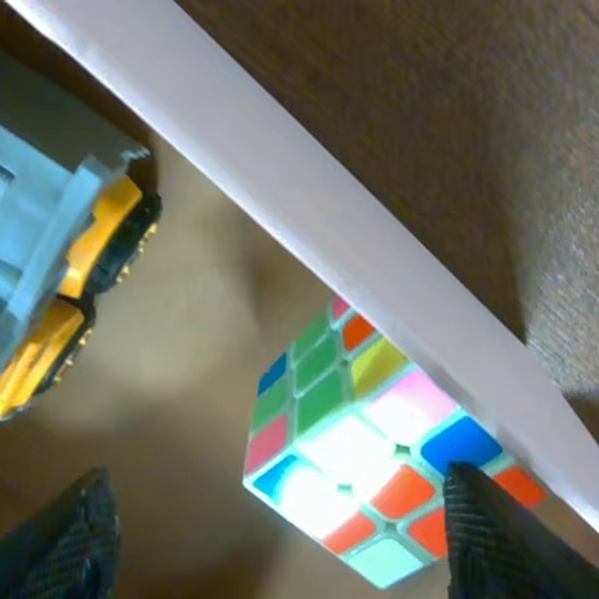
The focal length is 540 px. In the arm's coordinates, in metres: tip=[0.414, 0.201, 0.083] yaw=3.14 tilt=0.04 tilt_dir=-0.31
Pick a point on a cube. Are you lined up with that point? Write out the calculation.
Cube: pixel (360, 433)
Spot straight below the gripper: (275, 292)
Gap right in the picture ≈ 0.022 m
Gap up in the picture ≈ -0.012 m
Picture right, in the arm's axes = (cos(yaw), sin(yaw)) = (cos(3.14), sin(3.14)) = (-1.000, 0.002)
Picture up, in the arm's axes = (-sin(yaw), cos(yaw)) = (-0.002, -1.000)
Move = gap right * picture right + gap up * picture up = 0.022 * (-1.000, 0.002) + (-0.012) * (-0.002, -1.000) = (-0.022, 0.012) m
New position = tip + move = (0.414, 0.201) + (-0.022, 0.012) = (0.392, 0.213) m
Distance to move = sqrt((-0.022)^2 + 0.012^2) = 0.025 m
Lined up (within 0.02 m)? 0.025 >= 0.02, so no
